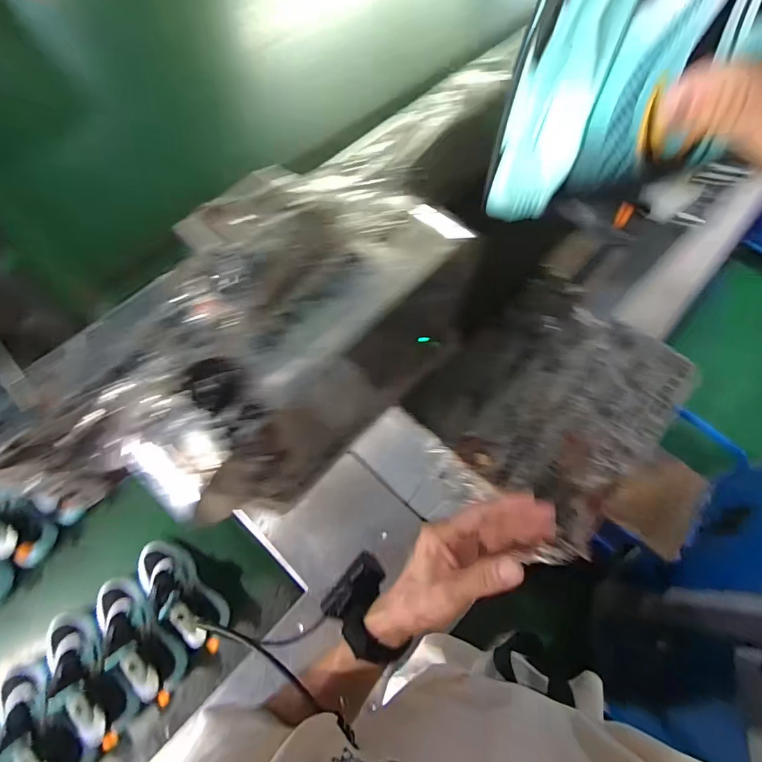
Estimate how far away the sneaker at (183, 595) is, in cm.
70.6
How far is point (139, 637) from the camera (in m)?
0.640
